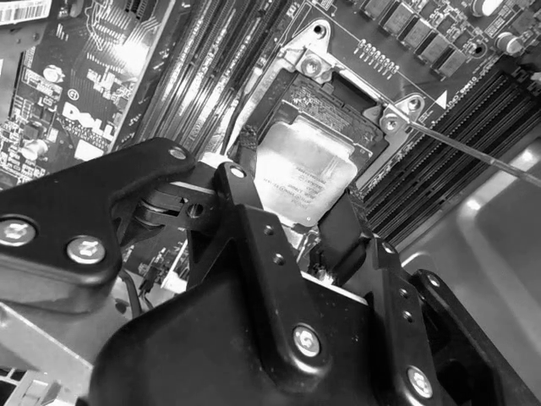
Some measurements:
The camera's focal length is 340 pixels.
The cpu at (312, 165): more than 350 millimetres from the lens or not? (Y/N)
N.
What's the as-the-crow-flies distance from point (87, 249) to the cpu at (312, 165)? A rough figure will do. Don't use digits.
Ninety-seven millimetres.
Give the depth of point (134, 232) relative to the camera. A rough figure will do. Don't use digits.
Ninety-seven millimetres.
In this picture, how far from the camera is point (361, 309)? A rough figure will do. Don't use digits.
Ninety millimetres.
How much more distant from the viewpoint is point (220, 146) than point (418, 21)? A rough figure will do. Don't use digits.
Forty millimetres.
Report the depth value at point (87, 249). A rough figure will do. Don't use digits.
Sixty-one millimetres.
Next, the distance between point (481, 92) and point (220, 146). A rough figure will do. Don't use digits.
One hundred twenty-four millimetres.
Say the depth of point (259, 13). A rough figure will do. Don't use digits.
One hundred thirty-seven millimetres.
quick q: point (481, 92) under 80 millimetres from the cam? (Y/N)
N.
